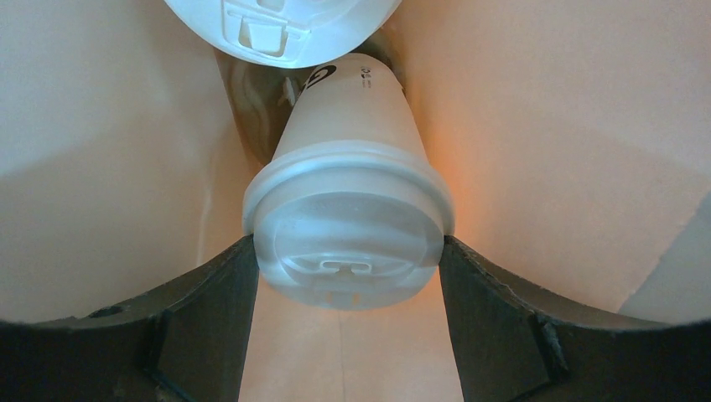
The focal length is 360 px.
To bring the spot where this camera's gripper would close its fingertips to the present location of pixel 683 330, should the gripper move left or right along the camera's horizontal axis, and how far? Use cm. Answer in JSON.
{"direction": "right", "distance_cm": 4.0}

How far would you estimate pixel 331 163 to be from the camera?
126 millimetres

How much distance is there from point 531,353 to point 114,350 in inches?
2.90

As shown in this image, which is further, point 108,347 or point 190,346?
point 190,346

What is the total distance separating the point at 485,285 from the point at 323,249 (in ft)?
0.21

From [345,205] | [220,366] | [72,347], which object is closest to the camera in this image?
[72,347]

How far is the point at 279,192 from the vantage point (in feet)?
0.43

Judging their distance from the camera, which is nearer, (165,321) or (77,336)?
(77,336)

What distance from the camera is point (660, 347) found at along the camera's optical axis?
4.5 centimetres

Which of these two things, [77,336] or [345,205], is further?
[345,205]

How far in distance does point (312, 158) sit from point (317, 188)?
0.01 meters

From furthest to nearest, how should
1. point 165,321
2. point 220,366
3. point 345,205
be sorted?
1. point 345,205
2. point 220,366
3. point 165,321

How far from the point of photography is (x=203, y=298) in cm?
8.8

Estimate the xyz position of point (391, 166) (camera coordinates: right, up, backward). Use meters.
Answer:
(0.013, 0.013, -0.127)

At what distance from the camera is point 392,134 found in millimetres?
145

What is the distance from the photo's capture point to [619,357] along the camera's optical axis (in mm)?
49

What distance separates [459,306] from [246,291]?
0.07 meters

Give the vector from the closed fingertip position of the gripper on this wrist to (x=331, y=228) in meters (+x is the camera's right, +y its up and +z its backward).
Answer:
(-0.007, 0.007, 0.015)

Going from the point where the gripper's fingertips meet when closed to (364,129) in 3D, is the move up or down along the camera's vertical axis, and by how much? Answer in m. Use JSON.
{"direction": "up", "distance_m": 0.045}

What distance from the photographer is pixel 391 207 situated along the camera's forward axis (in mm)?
128

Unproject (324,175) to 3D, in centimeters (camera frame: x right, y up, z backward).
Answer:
(-1.0, 0.9, -12.6)

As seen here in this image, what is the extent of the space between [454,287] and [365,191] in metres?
0.04

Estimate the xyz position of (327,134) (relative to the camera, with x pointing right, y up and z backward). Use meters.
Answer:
(-0.010, 0.026, -0.138)

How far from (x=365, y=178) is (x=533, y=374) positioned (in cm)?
7.6

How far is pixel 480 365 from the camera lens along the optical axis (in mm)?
100

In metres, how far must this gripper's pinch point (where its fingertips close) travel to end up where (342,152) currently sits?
0.04

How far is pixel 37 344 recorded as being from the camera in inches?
1.75
